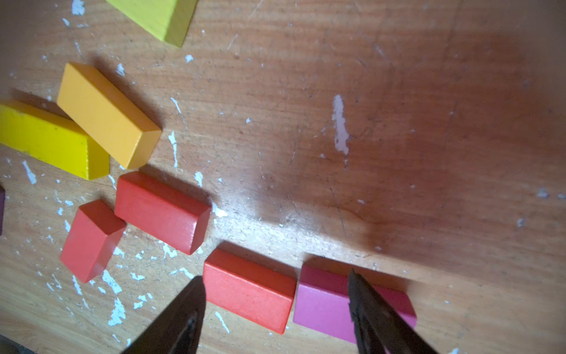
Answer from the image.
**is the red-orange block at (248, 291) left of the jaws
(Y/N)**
Y.

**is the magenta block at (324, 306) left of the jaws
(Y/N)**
N.

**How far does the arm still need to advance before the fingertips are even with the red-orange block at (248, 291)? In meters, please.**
0.016

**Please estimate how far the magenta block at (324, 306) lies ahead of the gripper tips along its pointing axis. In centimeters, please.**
0.5

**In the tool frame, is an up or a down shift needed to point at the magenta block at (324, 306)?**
down

